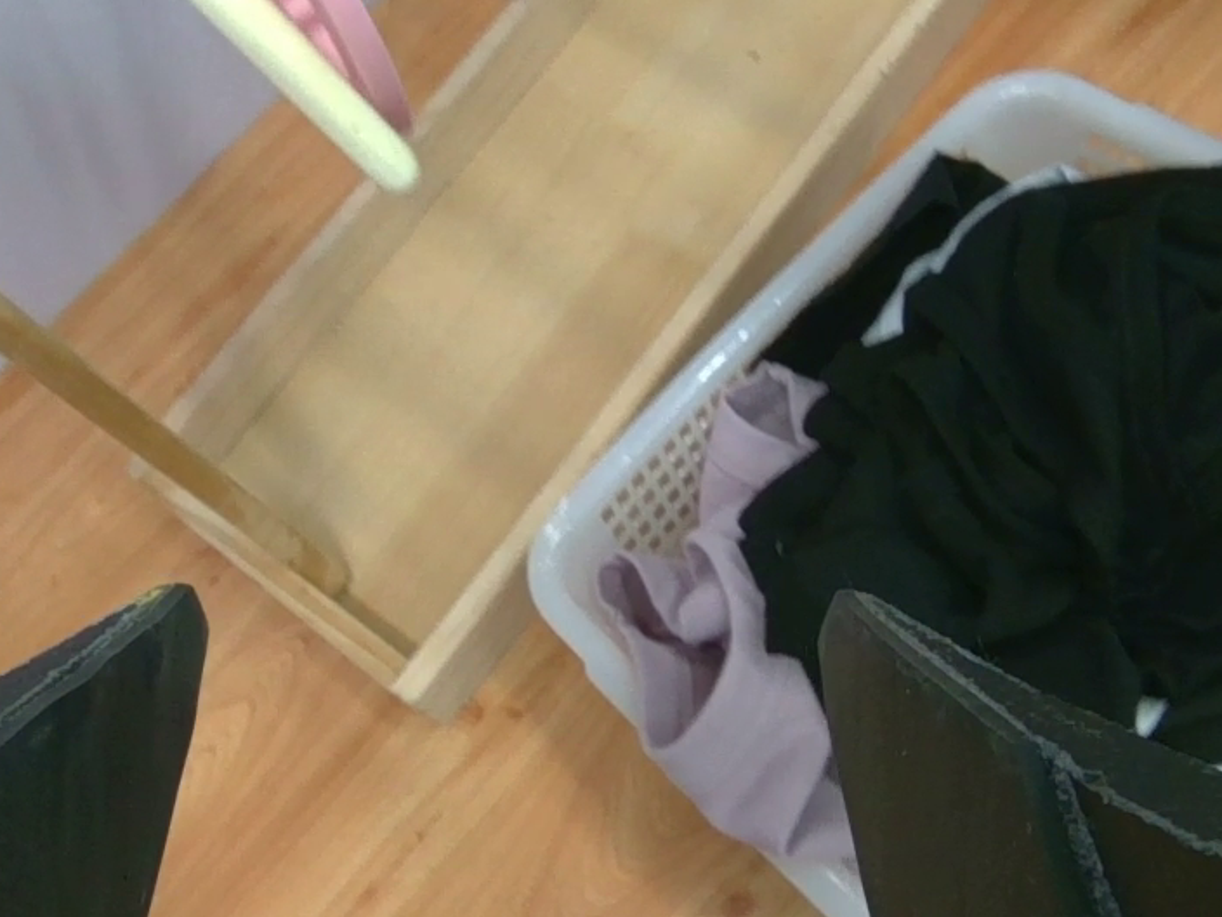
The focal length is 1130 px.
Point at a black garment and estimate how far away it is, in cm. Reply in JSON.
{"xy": [1153, 428], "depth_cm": 38.3}
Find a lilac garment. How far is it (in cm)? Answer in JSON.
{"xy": [736, 737], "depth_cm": 40.5}
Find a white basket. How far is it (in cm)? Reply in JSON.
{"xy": [1037, 120], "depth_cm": 51.5}
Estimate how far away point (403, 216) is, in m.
0.701
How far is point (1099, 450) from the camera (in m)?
0.368
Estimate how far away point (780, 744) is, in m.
0.405
